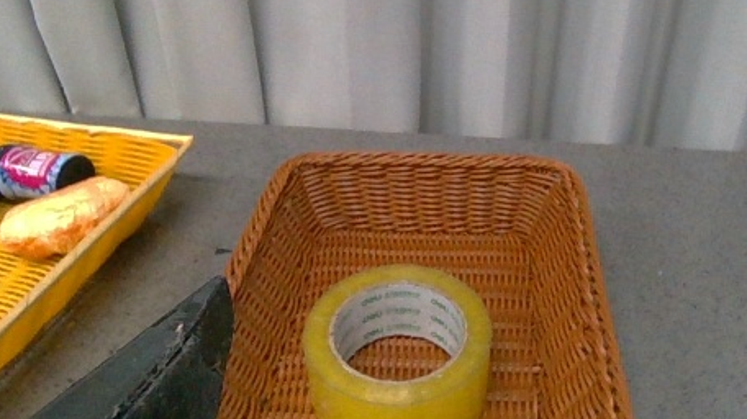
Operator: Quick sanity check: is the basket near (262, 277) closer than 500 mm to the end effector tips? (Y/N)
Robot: Y
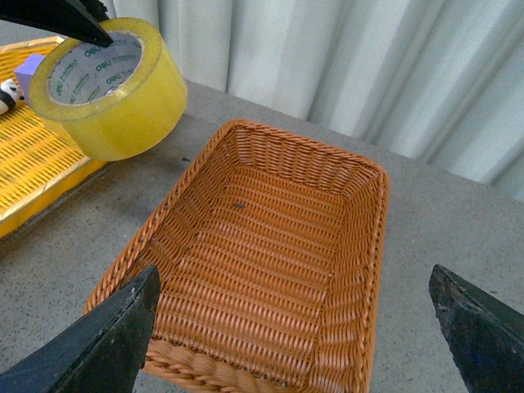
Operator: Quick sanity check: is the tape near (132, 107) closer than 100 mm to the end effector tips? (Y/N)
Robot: N
